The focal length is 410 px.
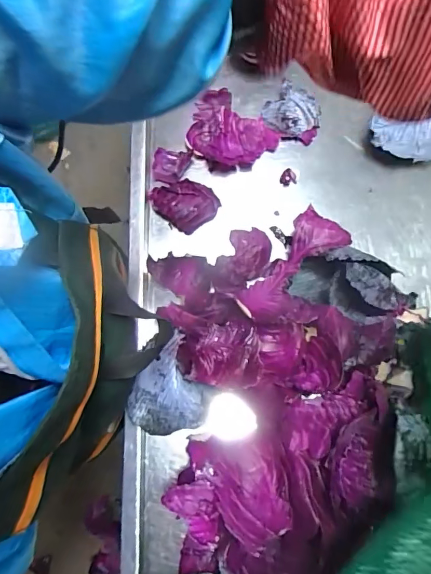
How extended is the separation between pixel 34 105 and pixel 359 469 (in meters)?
0.53

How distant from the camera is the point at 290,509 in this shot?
509 millimetres

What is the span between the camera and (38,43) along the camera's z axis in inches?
6.51

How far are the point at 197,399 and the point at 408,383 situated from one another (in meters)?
0.29

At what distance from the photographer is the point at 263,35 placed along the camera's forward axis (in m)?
0.22

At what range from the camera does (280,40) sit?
0.676 feet

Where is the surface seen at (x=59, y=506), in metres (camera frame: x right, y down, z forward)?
(-0.432, 0.608, 1.123)

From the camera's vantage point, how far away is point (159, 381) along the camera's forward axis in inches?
21.65

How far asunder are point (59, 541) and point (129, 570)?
2.569 feet

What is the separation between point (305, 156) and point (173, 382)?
0.42 meters

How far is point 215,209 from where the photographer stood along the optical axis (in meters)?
0.65

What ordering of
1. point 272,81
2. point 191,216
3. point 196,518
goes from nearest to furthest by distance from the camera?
point 196,518 → point 191,216 → point 272,81

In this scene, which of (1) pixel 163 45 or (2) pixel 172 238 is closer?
(1) pixel 163 45

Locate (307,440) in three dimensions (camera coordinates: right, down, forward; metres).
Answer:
(0.122, 0.204, 0.538)

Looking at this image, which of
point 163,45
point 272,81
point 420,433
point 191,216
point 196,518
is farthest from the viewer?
point 272,81

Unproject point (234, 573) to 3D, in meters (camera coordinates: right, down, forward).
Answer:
(0.024, 0.349, 0.493)

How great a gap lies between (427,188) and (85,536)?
1204 mm

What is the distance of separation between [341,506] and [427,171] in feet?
1.73

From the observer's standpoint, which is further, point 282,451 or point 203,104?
point 203,104

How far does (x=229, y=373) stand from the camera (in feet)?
1.72

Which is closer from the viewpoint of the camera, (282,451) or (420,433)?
(420,433)

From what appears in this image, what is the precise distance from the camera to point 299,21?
19.0cm

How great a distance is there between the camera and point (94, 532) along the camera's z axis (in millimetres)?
1130
